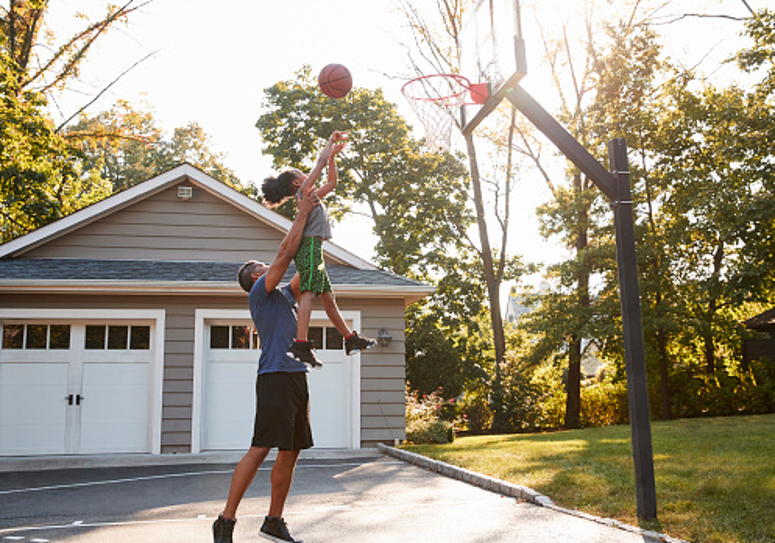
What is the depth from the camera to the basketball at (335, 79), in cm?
518.4
